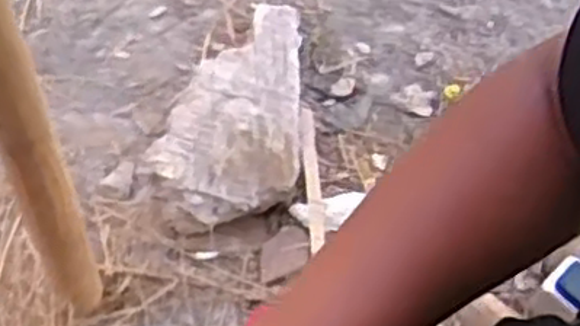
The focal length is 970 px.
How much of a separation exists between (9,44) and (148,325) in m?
0.36

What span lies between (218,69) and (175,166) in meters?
0.12

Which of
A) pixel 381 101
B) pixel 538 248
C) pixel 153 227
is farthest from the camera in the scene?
pixel 381 101

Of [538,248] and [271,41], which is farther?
[271,41]

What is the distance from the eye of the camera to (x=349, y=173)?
971 millimetres

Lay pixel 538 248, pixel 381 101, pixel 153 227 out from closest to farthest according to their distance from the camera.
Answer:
pixel 538 248, pixel 153 227, pixel 381 101

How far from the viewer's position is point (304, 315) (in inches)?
16.36

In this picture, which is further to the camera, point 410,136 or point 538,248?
point 410,136

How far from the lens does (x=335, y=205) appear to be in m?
0.94

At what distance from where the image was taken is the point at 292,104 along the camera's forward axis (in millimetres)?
952

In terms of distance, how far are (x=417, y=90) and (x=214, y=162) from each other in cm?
24.8

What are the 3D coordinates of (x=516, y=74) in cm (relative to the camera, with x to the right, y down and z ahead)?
(10.6, -4.1, 45.9)

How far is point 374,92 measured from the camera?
1.02 m

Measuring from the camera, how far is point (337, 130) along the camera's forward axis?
99.6 cm

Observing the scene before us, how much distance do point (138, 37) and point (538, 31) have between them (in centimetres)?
44.1

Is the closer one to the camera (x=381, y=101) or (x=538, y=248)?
(x=538, y=248)

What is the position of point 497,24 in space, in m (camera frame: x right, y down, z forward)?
(0.225, -0.151, 1.058)

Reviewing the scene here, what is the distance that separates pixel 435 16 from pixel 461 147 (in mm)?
643

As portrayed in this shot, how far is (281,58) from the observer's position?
979mm

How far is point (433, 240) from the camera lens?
16.58 inches

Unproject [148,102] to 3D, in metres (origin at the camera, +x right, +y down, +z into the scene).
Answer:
(-0.150, -0.064, 1.021)

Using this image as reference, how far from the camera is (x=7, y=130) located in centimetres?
63.9

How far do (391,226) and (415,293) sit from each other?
3.0 cm
